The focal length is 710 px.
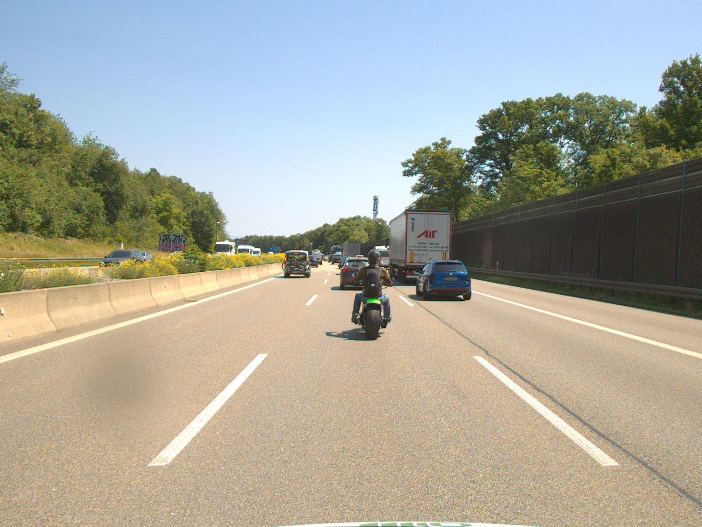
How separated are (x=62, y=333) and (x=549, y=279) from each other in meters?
28.5

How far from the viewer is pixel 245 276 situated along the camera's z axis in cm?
3985

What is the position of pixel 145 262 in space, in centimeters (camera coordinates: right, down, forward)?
(-685, -2, 2386)

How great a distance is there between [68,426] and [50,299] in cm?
818

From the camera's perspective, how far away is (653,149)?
64.9m

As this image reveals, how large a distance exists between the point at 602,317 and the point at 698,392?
1083 cm

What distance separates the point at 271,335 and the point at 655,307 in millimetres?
14445

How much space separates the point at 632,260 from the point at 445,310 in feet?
41.7

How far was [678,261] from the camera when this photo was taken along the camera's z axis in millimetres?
25398

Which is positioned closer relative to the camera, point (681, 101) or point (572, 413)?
point (572, 413)

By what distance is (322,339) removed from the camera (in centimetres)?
1330

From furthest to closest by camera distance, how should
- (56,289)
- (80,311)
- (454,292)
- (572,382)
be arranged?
1. (454,292)
2. (80,311)
3. (56,289)
4. (572,382)

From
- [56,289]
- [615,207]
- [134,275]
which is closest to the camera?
[56,289]

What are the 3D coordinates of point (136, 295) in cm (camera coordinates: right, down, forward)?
(-580, 83, 1941)

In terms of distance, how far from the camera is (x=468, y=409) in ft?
24.0

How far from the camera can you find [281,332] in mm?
14538

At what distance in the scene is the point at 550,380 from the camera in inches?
357

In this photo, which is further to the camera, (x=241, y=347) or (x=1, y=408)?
(x=241, y=347)

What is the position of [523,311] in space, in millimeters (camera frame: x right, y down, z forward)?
(5040, 1346, 20576)

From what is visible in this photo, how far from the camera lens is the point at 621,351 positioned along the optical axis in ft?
39.1

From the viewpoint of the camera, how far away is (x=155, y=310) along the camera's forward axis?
1993cm

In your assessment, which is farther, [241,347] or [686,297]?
[686,297]

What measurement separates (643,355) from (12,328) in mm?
10528
